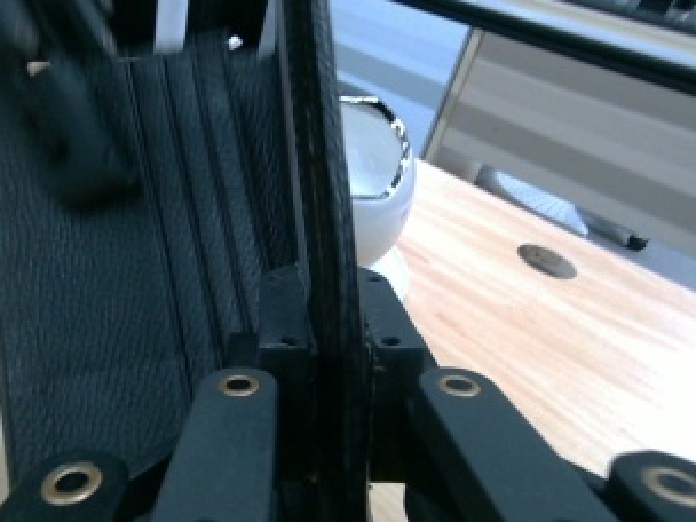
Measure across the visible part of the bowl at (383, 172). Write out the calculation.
True size ≈ 8.3 cm
Edge pixels: (374, 96), (390, 249)
Size in pixels = √((390 - 374)² + (249 - 96)²) = 154 px
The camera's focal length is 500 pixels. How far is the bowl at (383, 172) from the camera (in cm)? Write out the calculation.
Distance from the camera = focal length × true size / size in pixels = 500 × 8.3 / 154 = 26.9 cm
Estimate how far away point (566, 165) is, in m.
1.226
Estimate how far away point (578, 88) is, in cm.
115.2
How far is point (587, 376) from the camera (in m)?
0.302
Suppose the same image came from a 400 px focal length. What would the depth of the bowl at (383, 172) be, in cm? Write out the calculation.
Distance from the camera = focal length × true size / size in pixels = 400 × 8.3 / 154 = 21.6 cm
